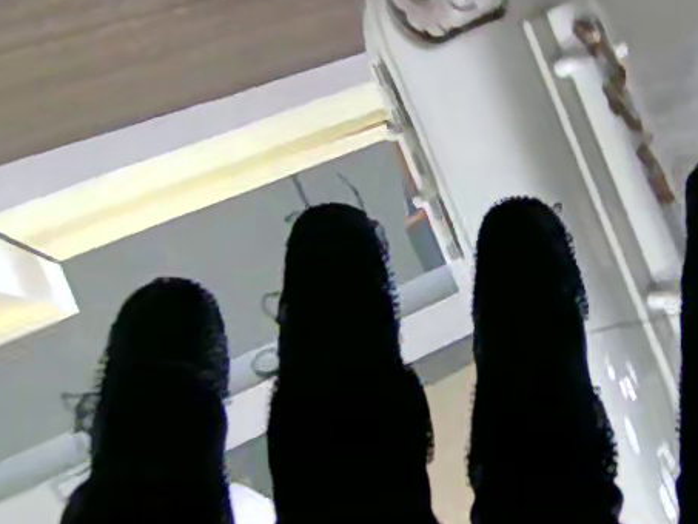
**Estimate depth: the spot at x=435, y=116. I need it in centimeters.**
28.0

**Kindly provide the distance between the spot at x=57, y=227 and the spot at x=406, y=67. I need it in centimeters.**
29.7

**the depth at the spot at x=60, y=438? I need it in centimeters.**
49.4

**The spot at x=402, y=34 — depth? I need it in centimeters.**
28.1

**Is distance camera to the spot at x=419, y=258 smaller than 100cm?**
Yes.

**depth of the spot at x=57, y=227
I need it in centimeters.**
51.3

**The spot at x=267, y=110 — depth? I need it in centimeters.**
51.7

